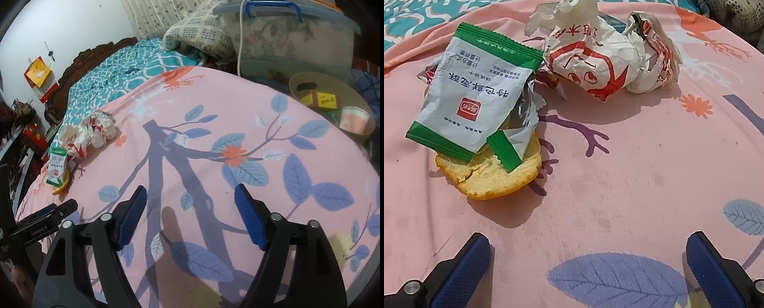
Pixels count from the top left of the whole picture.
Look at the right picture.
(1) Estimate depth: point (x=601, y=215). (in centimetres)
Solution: around 13.0 cm
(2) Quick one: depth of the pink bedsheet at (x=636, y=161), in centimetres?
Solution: around 15.4 cm
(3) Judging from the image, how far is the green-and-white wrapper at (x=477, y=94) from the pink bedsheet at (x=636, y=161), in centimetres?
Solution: around 11.0 cm
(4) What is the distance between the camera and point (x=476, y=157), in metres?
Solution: around 0.138 m
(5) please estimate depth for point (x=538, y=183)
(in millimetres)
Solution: around 141 mm
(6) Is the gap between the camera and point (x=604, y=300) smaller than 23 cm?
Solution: yes
